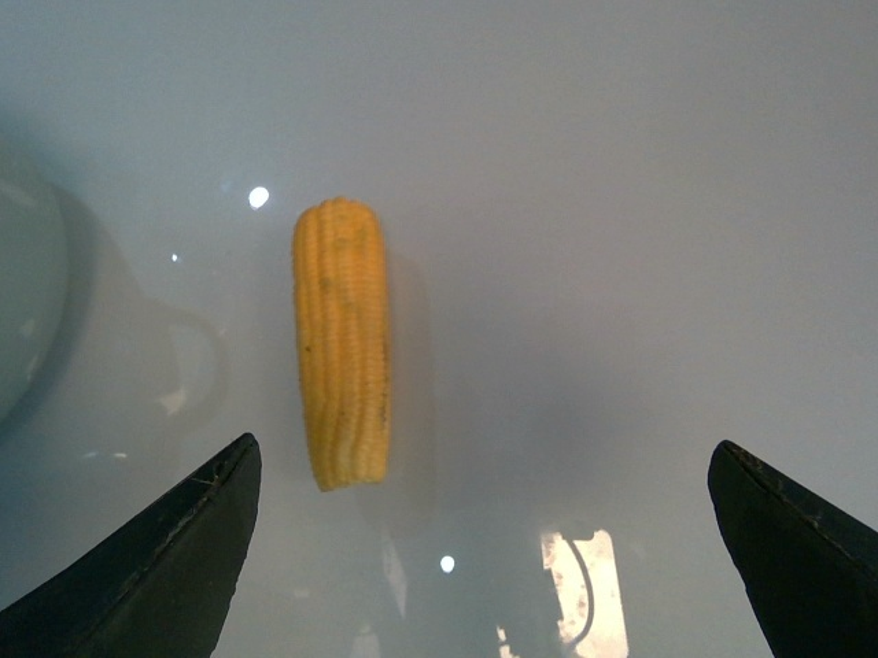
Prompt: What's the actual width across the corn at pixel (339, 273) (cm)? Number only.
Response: 4.7

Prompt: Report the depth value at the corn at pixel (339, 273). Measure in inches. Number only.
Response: 10.8

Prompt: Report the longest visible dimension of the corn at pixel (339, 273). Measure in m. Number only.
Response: 0.147

